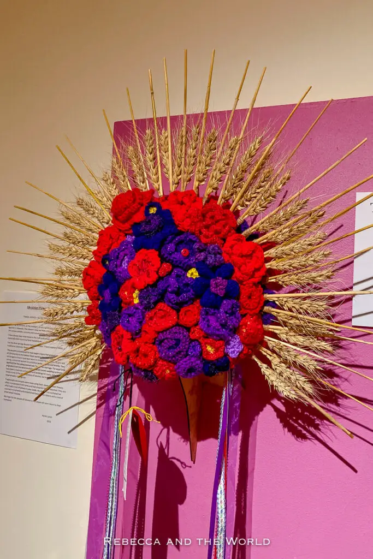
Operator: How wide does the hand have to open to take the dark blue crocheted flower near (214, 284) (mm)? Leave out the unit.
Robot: 66
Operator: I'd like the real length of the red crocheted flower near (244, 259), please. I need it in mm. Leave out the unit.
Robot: 79
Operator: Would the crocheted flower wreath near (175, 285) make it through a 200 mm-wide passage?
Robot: No
